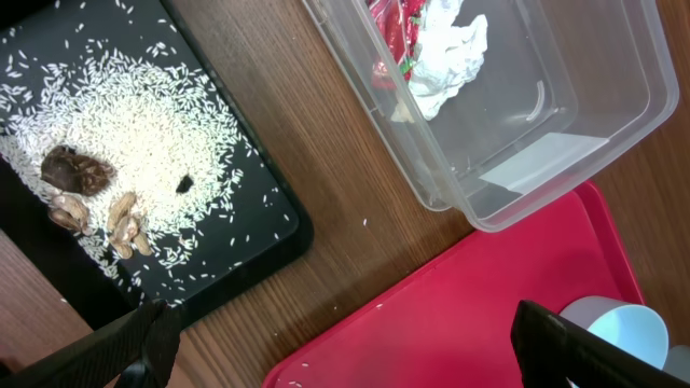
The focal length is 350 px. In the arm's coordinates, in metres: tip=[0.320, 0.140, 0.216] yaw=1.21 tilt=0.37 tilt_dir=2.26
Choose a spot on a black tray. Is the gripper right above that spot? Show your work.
Black tray: at (101, 298)
Where the gripper would land: (297, 197)
Error right in the image ~ -0.166 m
Error up in the image ~ -0.084 m
Image right, in the arm's axes = (cos(yaw), sin(yaw)) = (cos(1.21), sin(1.21)) = (0.353, 0.936)
Image up, in the arm's axes = (-sin(yaw), cos(yaw)) = (-0.936, 0.353)
Move = error right * image right + error up * image up = -0.166 * (0.353, 0.936) + (-0.084) * (-0.936, 0.353) = (0.020, -0.185) m
Target = tip + move = (0.320, 0.140) + (0.020, -0.185) = (0.340, -0.045) m
Length of the move = sqrt(0.020**2 + (-0.185)**2) = 0.186 m
Lined up (within 0.02 m)? 0.186 >= 0.02, so no
